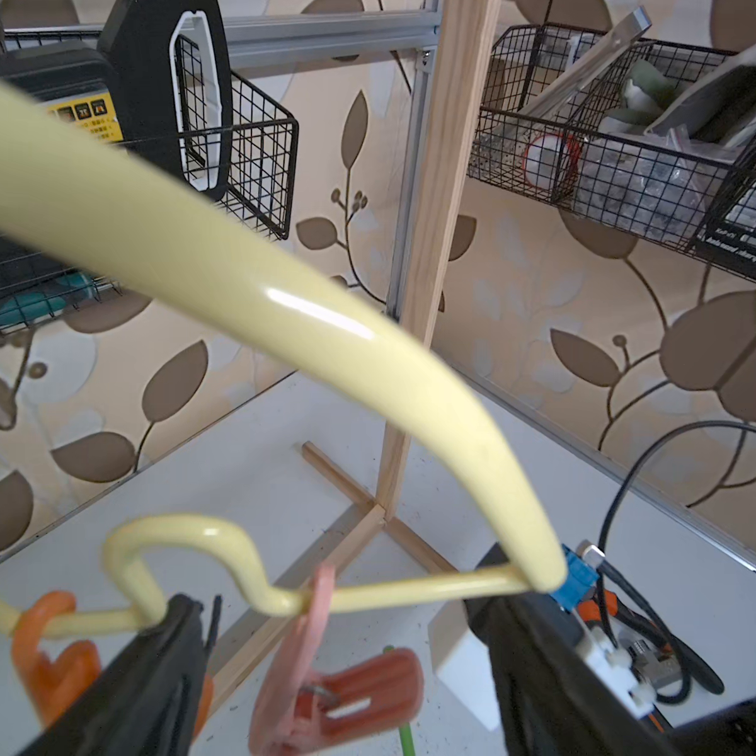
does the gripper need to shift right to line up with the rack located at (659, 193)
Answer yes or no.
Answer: Yes.
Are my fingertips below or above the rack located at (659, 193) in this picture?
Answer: Below.
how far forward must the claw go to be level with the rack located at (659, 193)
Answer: Around 11.7 inches.
